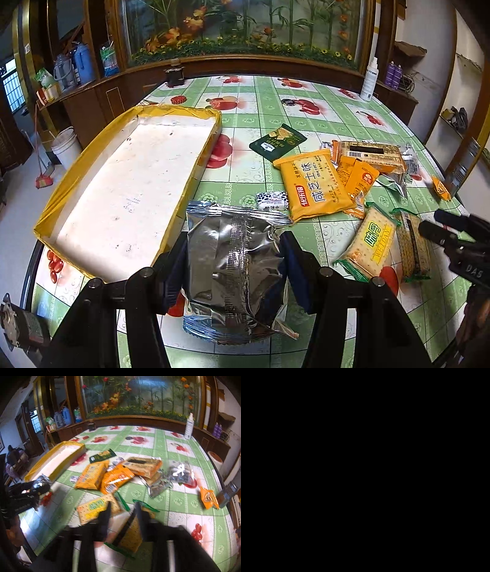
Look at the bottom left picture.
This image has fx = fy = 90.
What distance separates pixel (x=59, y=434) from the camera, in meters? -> 1.321 m
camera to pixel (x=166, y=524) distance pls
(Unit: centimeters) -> 15.7 cm
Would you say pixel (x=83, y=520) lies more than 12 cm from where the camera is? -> yes
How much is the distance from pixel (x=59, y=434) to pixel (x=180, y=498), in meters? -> 1.996 m
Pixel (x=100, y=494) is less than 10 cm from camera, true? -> no
